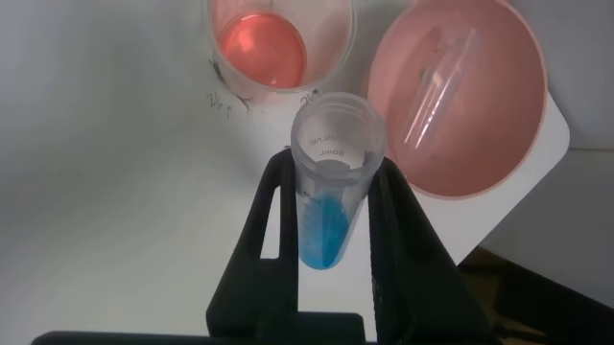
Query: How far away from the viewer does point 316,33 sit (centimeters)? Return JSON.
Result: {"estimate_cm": 26.5}
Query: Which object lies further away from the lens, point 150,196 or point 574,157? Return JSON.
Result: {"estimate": "point 574,157"}
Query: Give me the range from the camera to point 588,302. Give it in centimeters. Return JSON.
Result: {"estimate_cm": 59.2}
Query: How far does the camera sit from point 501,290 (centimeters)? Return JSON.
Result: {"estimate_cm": 83.0}
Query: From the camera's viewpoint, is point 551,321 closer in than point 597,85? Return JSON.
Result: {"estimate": false}
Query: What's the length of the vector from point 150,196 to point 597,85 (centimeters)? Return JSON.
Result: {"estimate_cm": 41.0}
